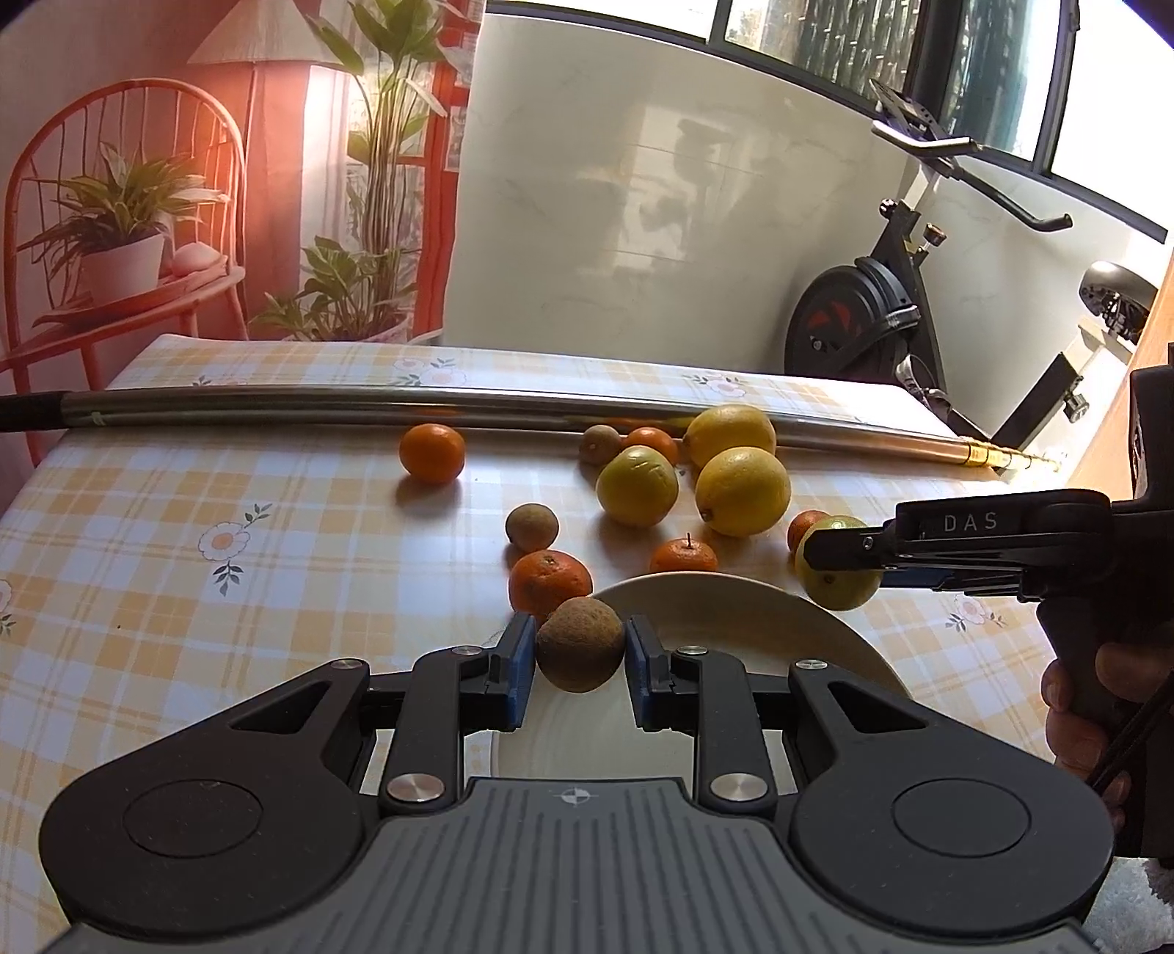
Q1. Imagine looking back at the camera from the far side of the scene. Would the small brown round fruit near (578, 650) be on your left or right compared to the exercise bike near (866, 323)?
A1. Right

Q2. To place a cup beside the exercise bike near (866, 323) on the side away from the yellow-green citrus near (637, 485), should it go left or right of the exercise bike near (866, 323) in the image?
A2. Right

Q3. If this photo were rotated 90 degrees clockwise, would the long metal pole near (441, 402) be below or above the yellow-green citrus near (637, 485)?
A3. Above

